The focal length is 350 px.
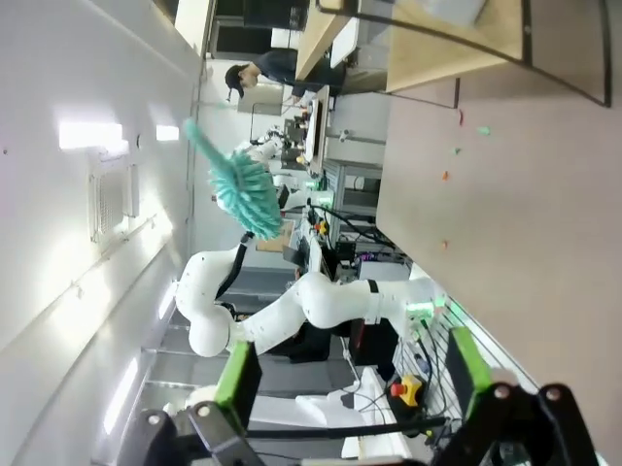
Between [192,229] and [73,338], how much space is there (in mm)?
4062

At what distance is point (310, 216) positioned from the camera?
2.805 m

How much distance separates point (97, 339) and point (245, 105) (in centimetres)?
433.5

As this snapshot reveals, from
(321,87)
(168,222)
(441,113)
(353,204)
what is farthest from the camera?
(168,222)

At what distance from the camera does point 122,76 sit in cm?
266.4

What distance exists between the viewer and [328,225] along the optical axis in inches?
92.45

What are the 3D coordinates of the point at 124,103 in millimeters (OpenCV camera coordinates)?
(-1650, -1289, 2821)

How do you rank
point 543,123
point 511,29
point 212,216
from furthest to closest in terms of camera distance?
point 212,216 → point 543,123 → point 511,29

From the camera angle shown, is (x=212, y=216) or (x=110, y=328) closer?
(x=110, y=328)

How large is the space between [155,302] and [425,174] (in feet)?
13.098

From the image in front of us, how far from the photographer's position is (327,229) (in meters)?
2.374

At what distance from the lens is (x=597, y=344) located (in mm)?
295

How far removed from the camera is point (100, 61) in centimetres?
220.9

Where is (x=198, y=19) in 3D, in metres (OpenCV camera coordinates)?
(-1.641, -3.510, 4.641)

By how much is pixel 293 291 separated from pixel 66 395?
206.4cm

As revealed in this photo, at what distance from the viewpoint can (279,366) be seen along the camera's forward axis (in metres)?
4.261

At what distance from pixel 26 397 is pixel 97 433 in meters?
1.037

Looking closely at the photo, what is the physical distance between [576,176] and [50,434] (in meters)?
2.656

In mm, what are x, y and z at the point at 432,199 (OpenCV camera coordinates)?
(290, -95, 748)

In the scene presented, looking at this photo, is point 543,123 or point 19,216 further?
point 19,216

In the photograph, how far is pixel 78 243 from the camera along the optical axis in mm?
2218

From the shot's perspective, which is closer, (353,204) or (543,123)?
(543,123)

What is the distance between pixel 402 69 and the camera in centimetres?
54.4
